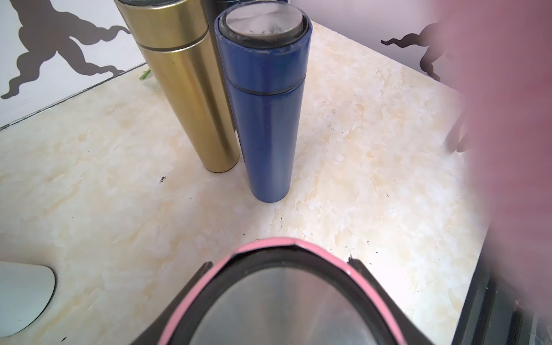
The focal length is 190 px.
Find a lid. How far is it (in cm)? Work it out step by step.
Location: (259, 24)
Opposite edges: (219, 24), (307, 24)
Size in pixels = 307 - 219 = 88 px
Actual size: about 5.5 cm
Distance from the camera = focal length * actual size / size in pixels = 190 * 5.5 / 88 = 11.9 cm
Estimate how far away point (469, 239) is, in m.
0.280
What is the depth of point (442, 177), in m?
0.330
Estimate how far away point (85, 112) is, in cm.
37.0
